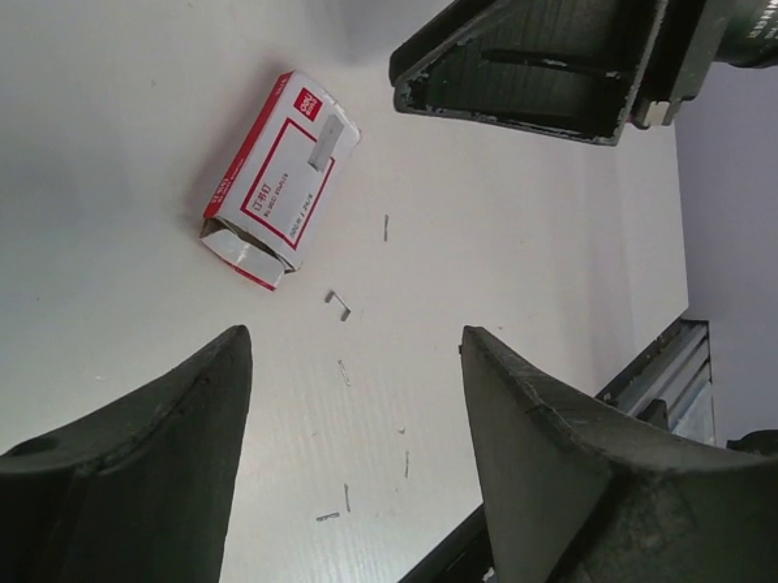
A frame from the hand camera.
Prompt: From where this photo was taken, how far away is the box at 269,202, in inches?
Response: 7.8 inches

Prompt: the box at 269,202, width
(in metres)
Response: 0.037 metres

